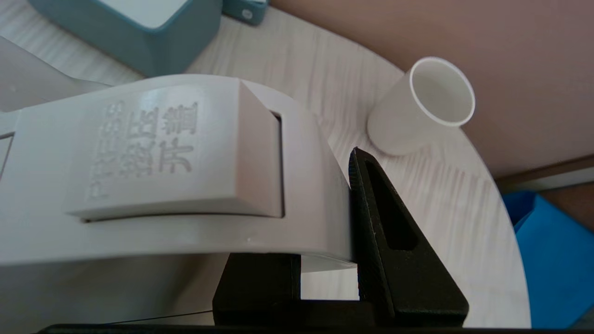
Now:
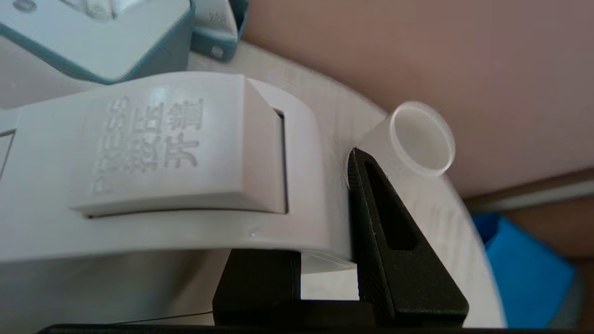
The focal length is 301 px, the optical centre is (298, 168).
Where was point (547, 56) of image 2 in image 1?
[589, 8]
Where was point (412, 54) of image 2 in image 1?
[439, 14]
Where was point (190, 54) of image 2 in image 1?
[222, 17]
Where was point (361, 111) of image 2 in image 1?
[386, 75]
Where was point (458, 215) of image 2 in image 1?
[483, 180]
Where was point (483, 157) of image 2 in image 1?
[517, 129]
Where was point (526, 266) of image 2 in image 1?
[563, 248]
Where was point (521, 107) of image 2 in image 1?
[559, 70]
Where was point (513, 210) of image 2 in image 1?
[551, 189]
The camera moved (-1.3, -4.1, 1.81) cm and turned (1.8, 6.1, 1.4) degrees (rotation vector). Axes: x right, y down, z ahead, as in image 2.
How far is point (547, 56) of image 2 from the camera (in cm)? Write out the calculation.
In image 1: (589, 8)
Lens distortion: small
Corrected for the turn = (589, 8) rotated by (-1.8, -6.1, -1.4) degrees = (526, 27)
Parallax in y = 27 − 56 = -29 px
Pixels from centre = 27 − 168 = -141 px
Depth = (focal length × move down − pixels from centre × move ahead) / parallax = (301 × (-4.1) − (-141) × 1.81) / (-29) = (-1234.1 − (-255.21)) / (-29) = -978.89 / (-29) = 33.8 cm
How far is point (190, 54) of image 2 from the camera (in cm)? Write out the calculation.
In image 1: (222, 17)
Lens distortion: small
Corrected for the turn = (222, 17) rotated by (-1.8, -6.1, -1.4) degrees = (185, 26)
Parallax in y = 26 − 54 = -28 px
Pixels from centre = 26 − 168 = -142 px
Depth = (focal length × move down − pixels from centre × move ahead) / parallax = (301 × (-4.1) − (-142) × 1.81) / (-28) = (-1234.1 − (-257.02)) / (-28) = -977.08 / (-28) = 34.9 cm
